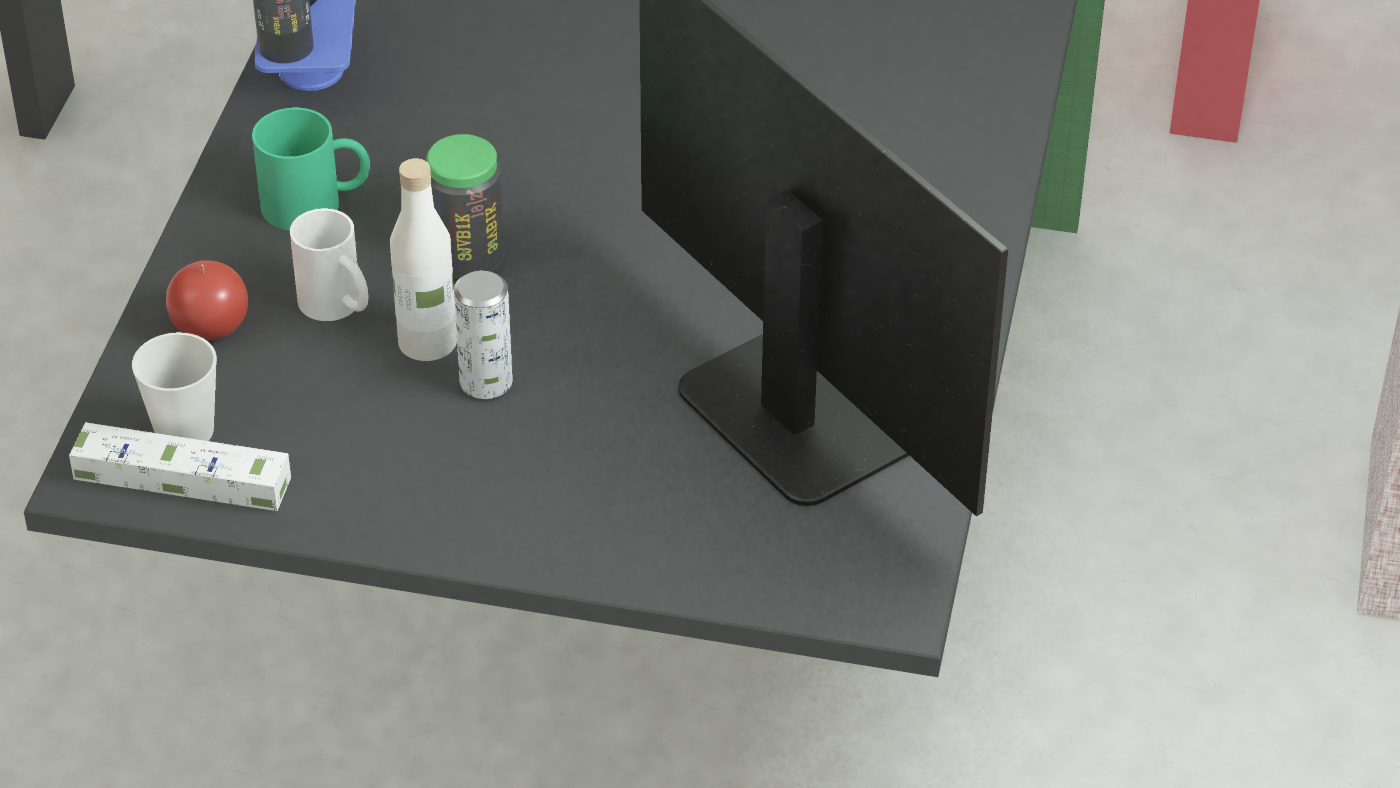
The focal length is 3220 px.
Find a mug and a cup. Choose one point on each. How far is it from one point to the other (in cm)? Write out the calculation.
Mug: pixel (299, 164), depth ~ 335.3 cm
Cup: pixel (178, 384), depth ~ 319.7 cm
Offset across the image ~ 25.1 cm
Depth offset = 335.3 - 319.7 = 15.6 cm
Distance = sqrt(offset across the image**2 + depth offset**2) = sqrt(25.1**2 + 15.6**2) = 29.6 cm
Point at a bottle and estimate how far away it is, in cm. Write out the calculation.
Position in the image: (422, 270)
Opposite edges: (391, 262), (451, 257)
Apparent size = sqrt((451 - 391)**2 + (262 - 257)**2) = 60 px
Physical size ~ 5.9 cm
Distance = focal length * physical size / apparent size = 3220 * 5.9 / 60 = 316.6 cm
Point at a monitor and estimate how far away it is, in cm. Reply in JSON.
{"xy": [817, 269], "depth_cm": 304.8}
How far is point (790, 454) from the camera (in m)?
3.17
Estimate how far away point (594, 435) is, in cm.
320.0
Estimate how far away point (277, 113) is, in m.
3.40
